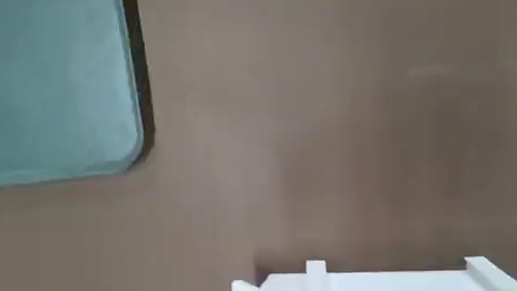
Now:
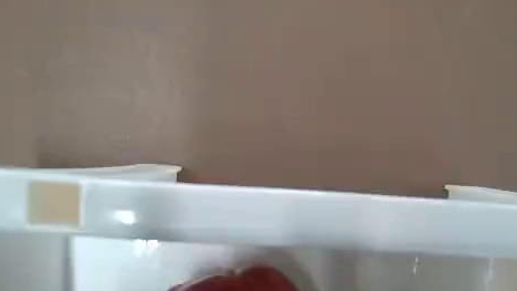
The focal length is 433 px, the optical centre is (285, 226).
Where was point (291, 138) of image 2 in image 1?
[379, 241]
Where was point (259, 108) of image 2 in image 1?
[361, 228]
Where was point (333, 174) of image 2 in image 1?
[402, 256]
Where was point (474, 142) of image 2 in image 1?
[479, 232]
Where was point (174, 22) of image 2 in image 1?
[316, 192]
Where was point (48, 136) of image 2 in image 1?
[260, 251]
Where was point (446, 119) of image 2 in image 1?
[462, 223]
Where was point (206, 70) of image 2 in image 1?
[334, 213]
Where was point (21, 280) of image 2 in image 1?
out of view
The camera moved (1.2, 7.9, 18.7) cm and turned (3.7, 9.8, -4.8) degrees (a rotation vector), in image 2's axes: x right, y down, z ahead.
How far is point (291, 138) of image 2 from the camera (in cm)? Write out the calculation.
Match in image 1: (379, 241)
Lens distortion: small
Without the rotation = (379, 241) rotated by (-3.7, -9.8, 4.8) degrees = (301, 273)
Shift in y = 273 - 138 = 135 px
Pixels from centre = 273 - 226 = 47 px
Depth = (focal length * move down - pixels from centre * move ahead) / shift = (433 * 7.9 - 47 * 18.7) / 135 = (3420.7 - 878.9) / 135 = 2541.8 / 135 = 18.8 cm
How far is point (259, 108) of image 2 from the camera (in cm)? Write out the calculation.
Match in image 1: (361, 228)
Lens distortion: small
Without the rotation = (361, 228) rotated by (-3.7, -9.8, 4.8) degrees = (285, 259)
Shift in y = 259 - 108 = 151 px
Pixels from centre = 259 - 226 = 33 px
Depth = (focal length * move down - pixels from centre * move ahead) / shift = (433 * 7.9 - 33 * 18.7) / 151 = (3420.7 - 617.1) / 151 = 2803.6 / 151 = 18.6 cm
